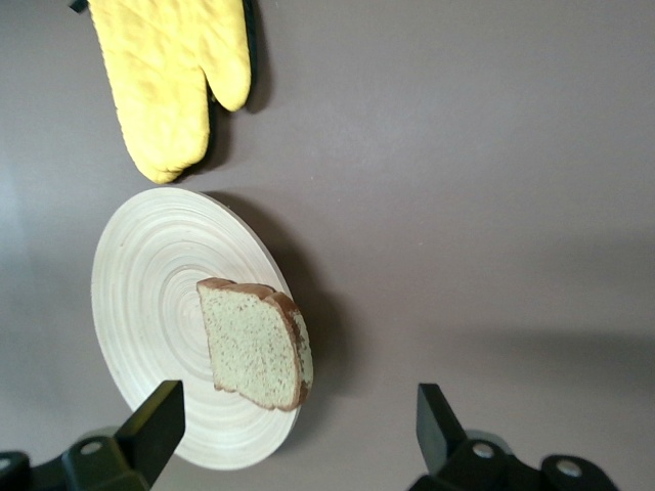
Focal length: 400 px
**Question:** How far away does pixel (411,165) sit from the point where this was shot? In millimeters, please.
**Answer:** 309 millimeters

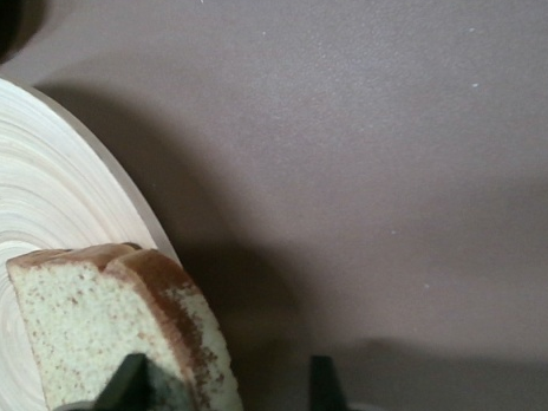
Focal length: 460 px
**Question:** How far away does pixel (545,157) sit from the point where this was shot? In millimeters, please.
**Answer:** 141 millimeters

